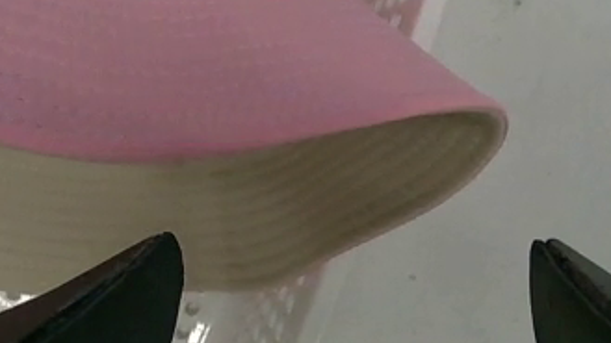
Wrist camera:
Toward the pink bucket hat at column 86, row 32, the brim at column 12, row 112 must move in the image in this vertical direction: up.
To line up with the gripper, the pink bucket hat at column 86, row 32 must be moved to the right in this image.
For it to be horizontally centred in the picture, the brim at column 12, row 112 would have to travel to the right.
